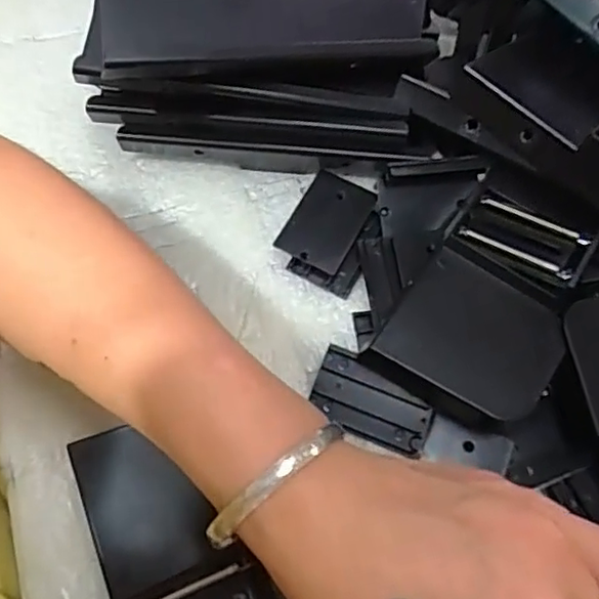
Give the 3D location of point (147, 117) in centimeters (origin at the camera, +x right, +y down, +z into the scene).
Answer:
(-8.1, -9.7, 32.4)

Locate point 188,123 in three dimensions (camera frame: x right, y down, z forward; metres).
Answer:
(-0.059, -0.094, 0.324)

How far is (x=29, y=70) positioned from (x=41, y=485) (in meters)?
0.246

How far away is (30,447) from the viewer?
286mm

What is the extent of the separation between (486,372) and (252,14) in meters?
0.214

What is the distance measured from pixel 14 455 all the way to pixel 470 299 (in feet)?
0.721

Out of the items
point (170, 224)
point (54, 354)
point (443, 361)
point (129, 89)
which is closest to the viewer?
point (54, 354)

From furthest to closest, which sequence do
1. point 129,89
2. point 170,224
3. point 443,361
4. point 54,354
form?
point 170,224 > point 129,89 > point 443,361 > point 54,354

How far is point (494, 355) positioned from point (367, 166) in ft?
0.409

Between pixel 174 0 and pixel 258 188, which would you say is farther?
pixel 258 188

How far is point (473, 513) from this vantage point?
191 millimetres

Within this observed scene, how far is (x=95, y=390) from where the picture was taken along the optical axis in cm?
21.9

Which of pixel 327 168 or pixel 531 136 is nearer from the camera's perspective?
pixel 531 136

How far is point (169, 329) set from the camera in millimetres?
213

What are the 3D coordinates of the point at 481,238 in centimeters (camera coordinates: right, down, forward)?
(8.3, -2.9, 29.5)

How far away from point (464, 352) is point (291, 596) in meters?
0.132

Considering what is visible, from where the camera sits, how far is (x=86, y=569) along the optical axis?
26.7 centimetres

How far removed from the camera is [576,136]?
28.5 centimetres

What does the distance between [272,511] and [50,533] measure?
136mm

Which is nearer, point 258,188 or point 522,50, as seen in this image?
point 522,50

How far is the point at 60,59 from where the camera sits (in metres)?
0.370

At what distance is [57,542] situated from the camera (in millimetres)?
272

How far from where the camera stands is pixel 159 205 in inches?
13.47
